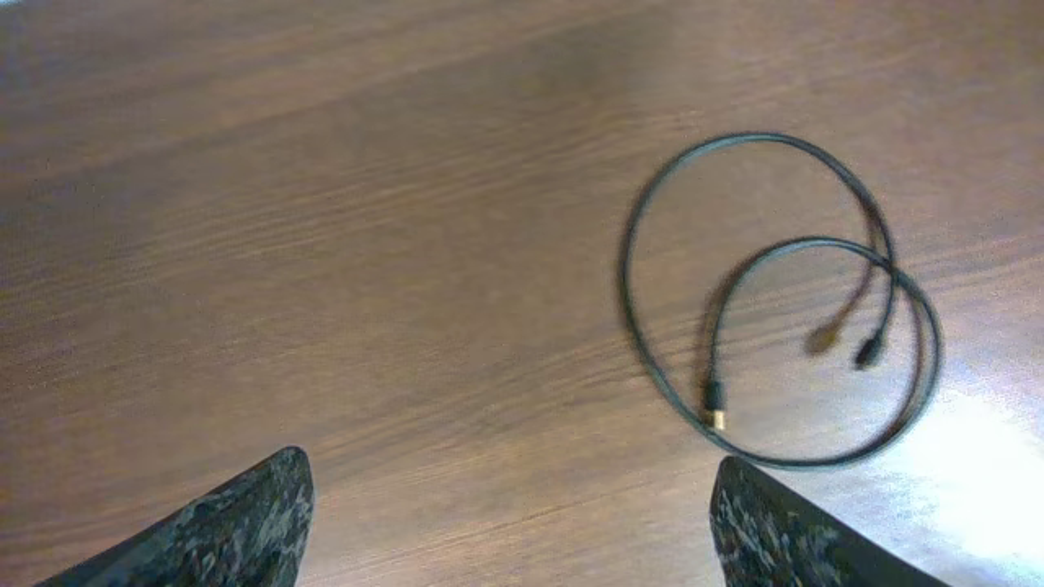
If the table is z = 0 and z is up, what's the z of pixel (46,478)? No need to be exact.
About 0 millimeters
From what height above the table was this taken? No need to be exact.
About 381 millimeters
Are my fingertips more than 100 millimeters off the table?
Yes
